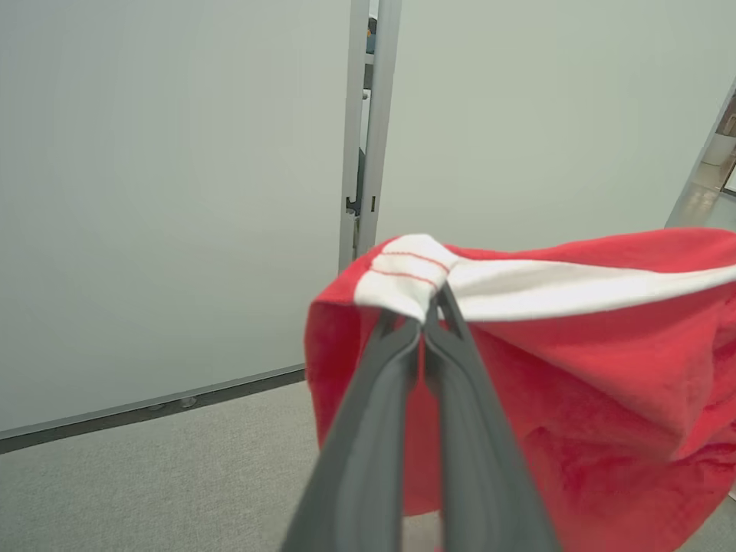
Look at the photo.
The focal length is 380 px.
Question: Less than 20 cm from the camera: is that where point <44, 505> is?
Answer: No

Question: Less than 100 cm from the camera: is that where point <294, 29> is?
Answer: Yes

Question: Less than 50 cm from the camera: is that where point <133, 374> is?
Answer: No

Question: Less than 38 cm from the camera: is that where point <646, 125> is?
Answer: No

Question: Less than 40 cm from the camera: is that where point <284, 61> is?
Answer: No

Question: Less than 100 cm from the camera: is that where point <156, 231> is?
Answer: Yes

